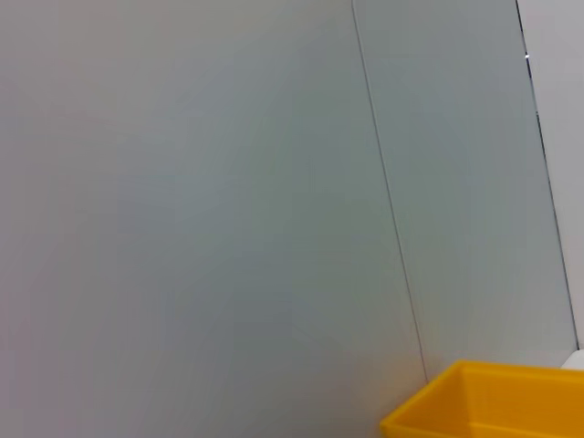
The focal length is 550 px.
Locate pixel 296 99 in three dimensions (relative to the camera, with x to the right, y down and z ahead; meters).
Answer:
(0.008, -0.095, 0.434)

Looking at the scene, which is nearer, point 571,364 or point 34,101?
point 34,101

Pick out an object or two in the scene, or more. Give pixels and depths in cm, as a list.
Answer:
- yellow trash can (484, 401): 52.7 cm
- grey wall (229, 182): 37.8 cm

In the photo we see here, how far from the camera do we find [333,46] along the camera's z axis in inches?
18.59

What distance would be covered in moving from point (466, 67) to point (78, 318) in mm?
523

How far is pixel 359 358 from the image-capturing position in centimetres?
45.8

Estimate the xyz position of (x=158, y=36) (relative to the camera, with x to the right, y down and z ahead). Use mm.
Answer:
(-79, -116, 349)

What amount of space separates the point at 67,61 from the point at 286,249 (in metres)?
0.19

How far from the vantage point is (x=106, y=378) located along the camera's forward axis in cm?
30.6

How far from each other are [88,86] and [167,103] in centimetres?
5.1

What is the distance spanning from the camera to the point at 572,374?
0.47 m

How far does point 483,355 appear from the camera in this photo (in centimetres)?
61.1

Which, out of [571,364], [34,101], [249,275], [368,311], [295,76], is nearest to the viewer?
[34,101]

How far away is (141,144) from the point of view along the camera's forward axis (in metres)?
0.33

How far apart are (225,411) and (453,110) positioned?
16.45 inches

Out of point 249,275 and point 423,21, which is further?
point 423,21

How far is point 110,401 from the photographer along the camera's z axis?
12.05 inches

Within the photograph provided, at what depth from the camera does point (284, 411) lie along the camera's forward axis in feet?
1.29
